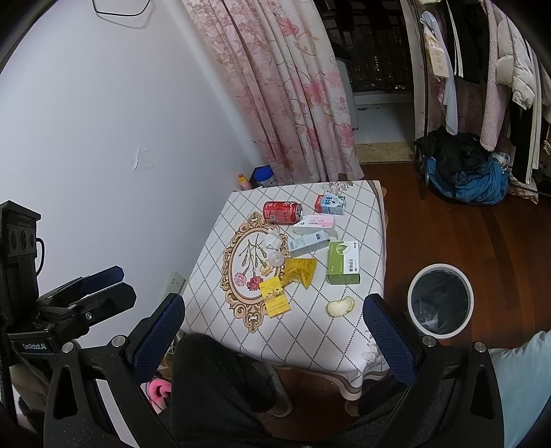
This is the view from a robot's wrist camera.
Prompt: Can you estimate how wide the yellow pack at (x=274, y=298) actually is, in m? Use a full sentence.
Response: The estimated width of the yellow pack at (x=274, y=298) is 0.055 m.

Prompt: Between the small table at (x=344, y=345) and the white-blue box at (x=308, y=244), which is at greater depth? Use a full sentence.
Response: Between the white-blue box at (x=308, y=244) and the small table at (x=344, y=345), the one that lies farther from the camera is the white-blue box.

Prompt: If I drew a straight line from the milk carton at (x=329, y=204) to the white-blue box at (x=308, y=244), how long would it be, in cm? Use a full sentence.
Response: In the real scene, the milk carton at (x=329, y=204) and the white-blue box at (x=308, y=244) are separated by 14.3 cm, point to point.

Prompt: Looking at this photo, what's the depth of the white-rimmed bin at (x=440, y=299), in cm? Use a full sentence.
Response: The camera is separated from the white-rimmed bin at (x=440, y=299) by 57.4 cm.

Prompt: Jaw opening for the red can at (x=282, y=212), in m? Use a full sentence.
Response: The red can at (x=282, y=212) is roughly 0.067 m across.

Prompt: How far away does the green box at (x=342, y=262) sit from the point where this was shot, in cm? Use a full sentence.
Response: The green box at (x=342, y=262) is at a depth of 42.7 cm.

